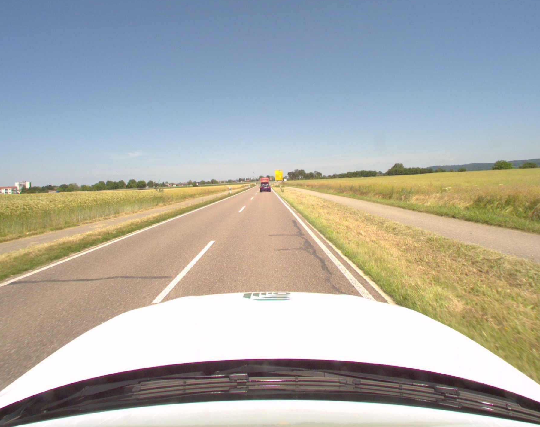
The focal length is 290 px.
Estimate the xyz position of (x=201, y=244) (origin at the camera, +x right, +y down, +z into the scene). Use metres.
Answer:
(-1.74, 0.76, 7.41)

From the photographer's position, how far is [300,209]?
15267 mm

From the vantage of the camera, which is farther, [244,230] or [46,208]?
[46,208]

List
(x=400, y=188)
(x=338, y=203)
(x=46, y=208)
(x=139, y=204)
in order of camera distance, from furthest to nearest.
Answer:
(x=139, y=204) > (x=400, y=188) > (x=338, y=203) > (x=46, y=208)

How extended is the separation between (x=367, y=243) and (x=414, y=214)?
27.0ft

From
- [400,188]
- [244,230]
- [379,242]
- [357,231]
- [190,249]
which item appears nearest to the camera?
[190,249]

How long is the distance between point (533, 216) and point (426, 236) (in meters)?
4.93

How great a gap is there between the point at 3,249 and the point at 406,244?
754cm

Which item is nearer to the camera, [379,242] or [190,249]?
[190,249]

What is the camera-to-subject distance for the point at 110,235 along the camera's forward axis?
9.16m

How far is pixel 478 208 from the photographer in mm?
12779

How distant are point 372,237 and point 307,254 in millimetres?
2733

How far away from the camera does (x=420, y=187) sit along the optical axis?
2047cm

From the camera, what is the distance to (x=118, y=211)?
21.4 m

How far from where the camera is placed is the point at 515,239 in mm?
7999

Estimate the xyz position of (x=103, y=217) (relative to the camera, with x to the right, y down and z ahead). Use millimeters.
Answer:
(-10644, 212, 18423)

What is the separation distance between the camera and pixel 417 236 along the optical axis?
8704mm

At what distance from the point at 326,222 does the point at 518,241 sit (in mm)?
5211

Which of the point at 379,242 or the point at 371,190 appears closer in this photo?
the point at 379,242

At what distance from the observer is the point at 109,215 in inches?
756

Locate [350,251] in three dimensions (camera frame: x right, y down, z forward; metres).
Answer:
(1.67, 0.75, 6.24)

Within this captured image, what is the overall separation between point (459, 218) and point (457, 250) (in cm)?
615

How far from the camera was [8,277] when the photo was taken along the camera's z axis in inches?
113
